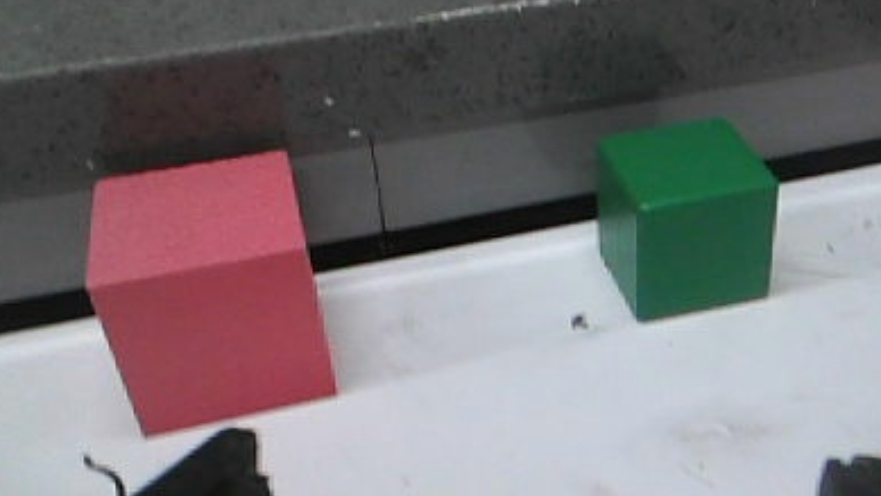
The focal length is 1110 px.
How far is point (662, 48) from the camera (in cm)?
39.3
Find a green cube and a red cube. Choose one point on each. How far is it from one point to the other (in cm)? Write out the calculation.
Green cube: at (687, 191), depth ≈ 35.7 cm
Red cube: at (198, 270), depth ≈ 31.1 cm
Gap across the image ≈ 14.4 cm
Depth gap = 35.7 - 31.1 = 4.6 cm
Total distance = √(gap across the image² + depth gap²) = √(14.4² + 4.6²) = 15.1 cm
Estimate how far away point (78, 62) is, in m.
0.342
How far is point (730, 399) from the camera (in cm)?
34.5
